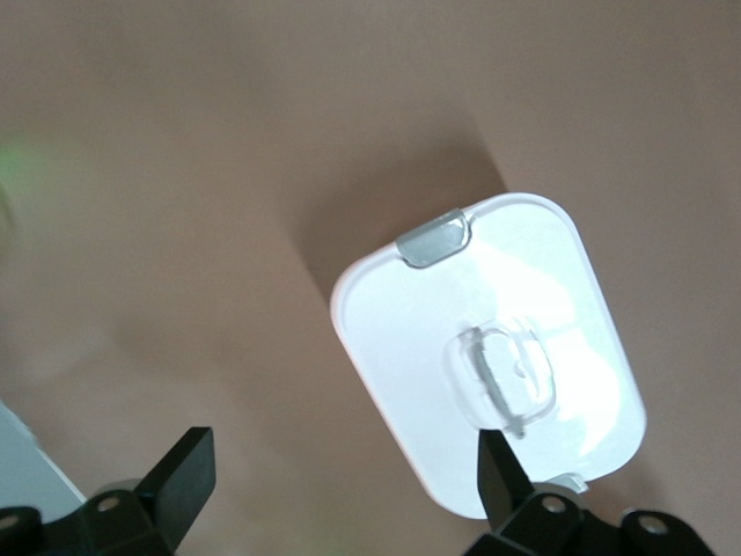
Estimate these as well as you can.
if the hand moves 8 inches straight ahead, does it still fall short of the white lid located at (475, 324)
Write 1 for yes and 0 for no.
1
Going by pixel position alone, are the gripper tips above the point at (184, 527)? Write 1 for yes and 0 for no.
1.
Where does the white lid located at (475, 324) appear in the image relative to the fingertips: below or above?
The white lid located at (475, 324) appears above the fingertips in the image.
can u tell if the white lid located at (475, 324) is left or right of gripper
My answer: right.
